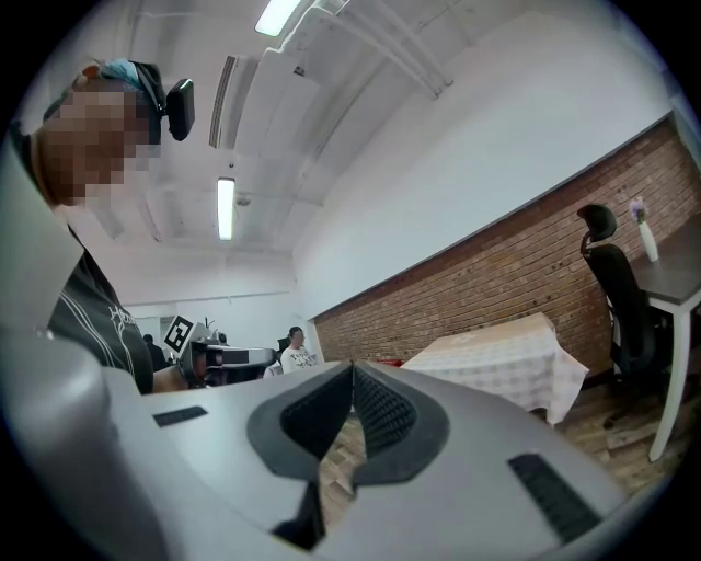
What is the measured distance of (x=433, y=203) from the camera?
136.0cm

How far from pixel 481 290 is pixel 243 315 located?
152.87 inches

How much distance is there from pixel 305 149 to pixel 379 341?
2832 mm

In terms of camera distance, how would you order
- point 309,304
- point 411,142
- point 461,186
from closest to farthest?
point 461,186
point 411,142
point 309,304

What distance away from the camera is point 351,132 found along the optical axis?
182.8cm

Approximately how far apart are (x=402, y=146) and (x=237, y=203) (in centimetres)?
271.7

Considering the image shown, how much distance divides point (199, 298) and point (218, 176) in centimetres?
240.4

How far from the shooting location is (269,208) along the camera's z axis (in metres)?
2.742

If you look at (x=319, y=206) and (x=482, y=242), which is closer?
(x=482, y=242)

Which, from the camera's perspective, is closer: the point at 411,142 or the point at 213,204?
the point at 411,142

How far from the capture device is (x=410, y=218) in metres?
1.567

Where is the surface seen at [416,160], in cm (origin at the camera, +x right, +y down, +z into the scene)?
(66.9, -120.5, 143.3)

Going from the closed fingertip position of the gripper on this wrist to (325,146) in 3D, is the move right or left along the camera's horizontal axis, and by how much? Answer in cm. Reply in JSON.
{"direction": "left", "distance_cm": 35.7}

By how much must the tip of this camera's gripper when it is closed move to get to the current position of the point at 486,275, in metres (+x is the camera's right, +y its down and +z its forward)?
(1.127, -0.069, 1.044)

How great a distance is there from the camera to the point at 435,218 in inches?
53.67

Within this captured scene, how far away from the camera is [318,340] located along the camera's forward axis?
3.501 m

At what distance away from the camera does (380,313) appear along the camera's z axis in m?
2.094

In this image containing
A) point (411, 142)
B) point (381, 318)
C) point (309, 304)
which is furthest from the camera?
point (309, 304)

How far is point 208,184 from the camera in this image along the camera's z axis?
6.237ft

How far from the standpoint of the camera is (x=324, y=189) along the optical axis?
8.716ft

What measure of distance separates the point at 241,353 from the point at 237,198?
10.238ft

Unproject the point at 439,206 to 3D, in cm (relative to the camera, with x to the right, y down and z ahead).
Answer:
(78.9, -63.7, 131.7)

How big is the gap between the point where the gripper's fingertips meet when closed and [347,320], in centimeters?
260.9

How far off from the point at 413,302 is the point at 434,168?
137.8cm

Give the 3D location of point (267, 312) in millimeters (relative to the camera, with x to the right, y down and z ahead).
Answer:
(-1812, 764, 3311)

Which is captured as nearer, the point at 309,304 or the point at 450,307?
the point at 450,307

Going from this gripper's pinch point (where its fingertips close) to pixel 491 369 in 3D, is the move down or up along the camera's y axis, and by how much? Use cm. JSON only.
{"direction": "down", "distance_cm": 34.9}
